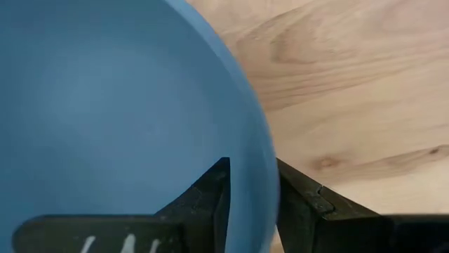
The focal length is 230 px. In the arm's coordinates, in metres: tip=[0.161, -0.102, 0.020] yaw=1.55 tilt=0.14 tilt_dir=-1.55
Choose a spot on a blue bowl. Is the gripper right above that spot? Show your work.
Blue bowl: pixel (120, 112)
Going straight down, the gripper lands at: (250, 143)
Offset right in the picture ≈ -0.080 m
Offset up in the picture ≈ 0.018 m
Picture right, in the arm's axes = (cos(yaw), sin(yaw)) = (cos(1.55), sin(1.55)) = (0.021, 1.000)
Picture up, in the arm's axes = (-sin(yaw), cos(yaw)) = (-1.000, 0.021)
Move = offset right × picture right + offset up × picture up = -0.080 × (0.021, 1.000) + 0.018 × (-1.000, 0.021) = (-0.020, -0.080) m
New position = tip + move = (0.161, -0.102) + (-0.020, -0.080) = (0.141, -0.182) m
Length of the move = √((-0.020)² + (-0.080)²) = 0.082 m
Lined up (within 0.02 m)? 0.082 ≥ 0.02, so no
